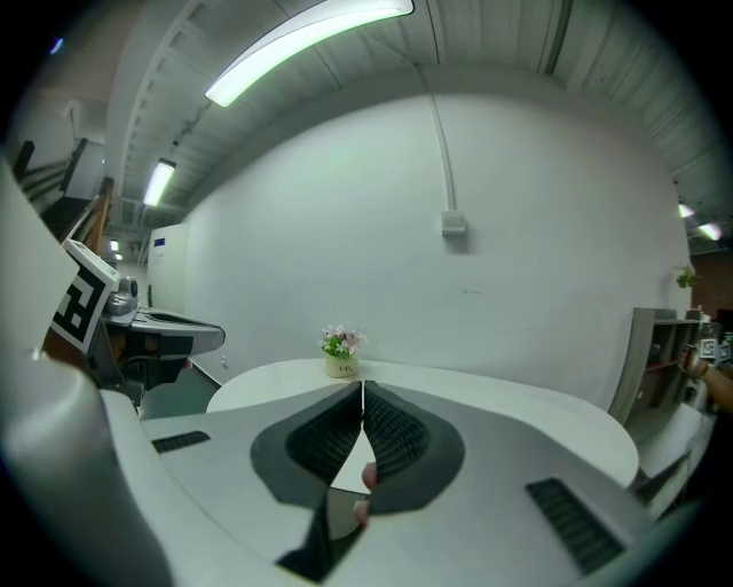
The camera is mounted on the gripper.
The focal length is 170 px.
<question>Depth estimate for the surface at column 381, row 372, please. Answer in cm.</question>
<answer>63.4 cm</answer>
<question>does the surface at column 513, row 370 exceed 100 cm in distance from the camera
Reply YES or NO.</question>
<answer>NO</answer>
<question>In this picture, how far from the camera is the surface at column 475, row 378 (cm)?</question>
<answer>54.2 cm</answer>
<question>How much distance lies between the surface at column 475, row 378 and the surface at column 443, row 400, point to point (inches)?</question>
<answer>7.8 in</answer>
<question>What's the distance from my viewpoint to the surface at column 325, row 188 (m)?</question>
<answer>0.807 m</answer>
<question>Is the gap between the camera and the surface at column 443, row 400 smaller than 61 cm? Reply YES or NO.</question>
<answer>YES</answer>
